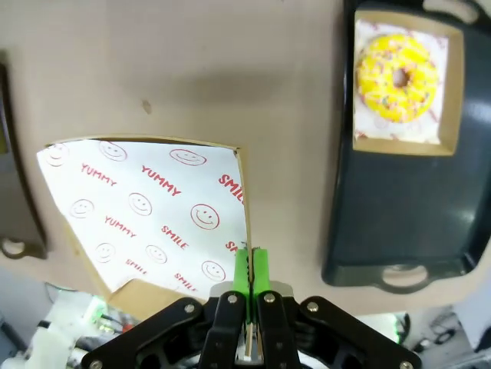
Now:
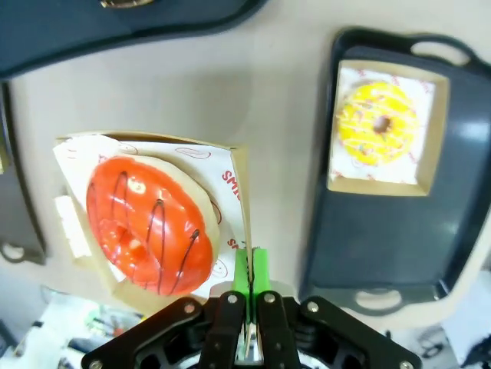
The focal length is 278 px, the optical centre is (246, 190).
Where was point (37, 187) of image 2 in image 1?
[35, 174]
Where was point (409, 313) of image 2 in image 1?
[434, 290]
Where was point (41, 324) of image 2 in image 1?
[47, 324]
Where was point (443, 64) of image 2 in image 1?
[455, 21]
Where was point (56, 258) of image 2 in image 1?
[58, 251]
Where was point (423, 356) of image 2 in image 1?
[434, 342]
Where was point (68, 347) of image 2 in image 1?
[76, 348]
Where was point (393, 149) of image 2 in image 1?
[416, 103]
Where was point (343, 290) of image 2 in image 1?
[367, 267]
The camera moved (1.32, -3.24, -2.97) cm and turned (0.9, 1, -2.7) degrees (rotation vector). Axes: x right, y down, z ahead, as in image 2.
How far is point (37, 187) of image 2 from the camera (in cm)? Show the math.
In image 1: (35, 174)
Lens distortion: too large to triangulate
Depth: about 39.5 cm
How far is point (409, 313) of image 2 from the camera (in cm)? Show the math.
In image 1: (434, 290)
Lens distortion: too large to triangulate
Depth: about 43.9 cm
